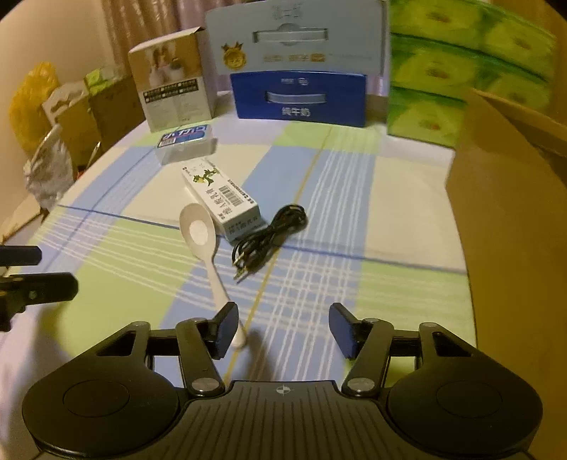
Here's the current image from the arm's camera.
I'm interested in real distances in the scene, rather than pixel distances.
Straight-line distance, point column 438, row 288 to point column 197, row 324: 7.5 in.
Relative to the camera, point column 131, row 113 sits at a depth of 41.2 in.
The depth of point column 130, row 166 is 15.1 in.
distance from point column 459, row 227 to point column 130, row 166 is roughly 18.8 in
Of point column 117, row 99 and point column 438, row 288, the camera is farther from point column 117, row 99.
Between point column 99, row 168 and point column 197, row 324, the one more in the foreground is point column 197, row 324.
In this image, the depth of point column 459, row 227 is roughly 9.0 in.
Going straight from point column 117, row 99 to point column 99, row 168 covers 33.2 in.
